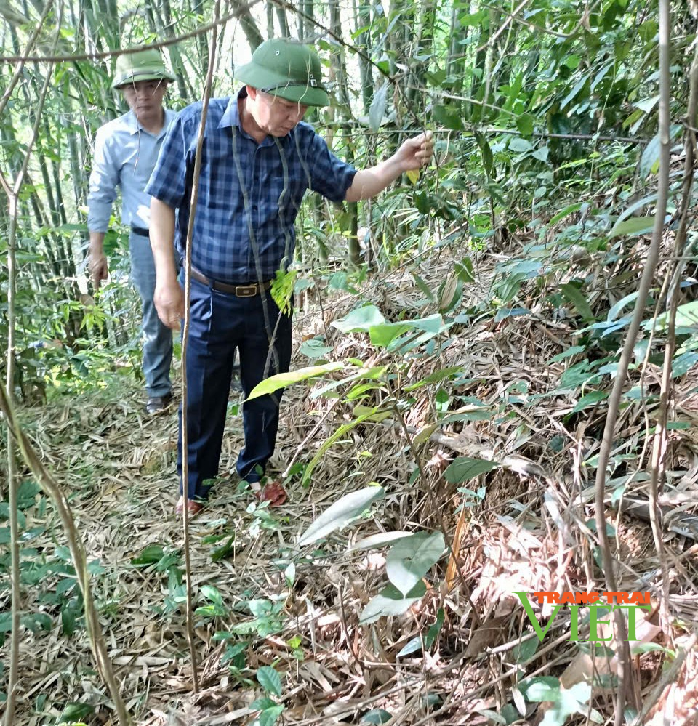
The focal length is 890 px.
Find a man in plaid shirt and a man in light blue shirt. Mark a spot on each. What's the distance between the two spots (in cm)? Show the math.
Man in plaid shirt: pixel (247, 242), depth: about 316.6 cm
Man in light blue shirt: pixel (134, 174), depth: about 406.7 cm
Difference across the image: about 75.2 cm
Depth difference = 406.7 - 316.6 = 90.1 cm
Total distance = sqrt(difference across the image^2 + depth difference^2) = sqrt(75.2^2 + 90.1^2) = 117.4 cm
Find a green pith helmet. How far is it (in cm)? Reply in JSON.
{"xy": [286, 72], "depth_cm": 289.9}
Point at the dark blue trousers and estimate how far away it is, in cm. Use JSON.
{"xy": [214, 376], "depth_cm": 333.7}
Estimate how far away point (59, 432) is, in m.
4.148
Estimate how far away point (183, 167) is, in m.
3.061
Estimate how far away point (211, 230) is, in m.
3.152
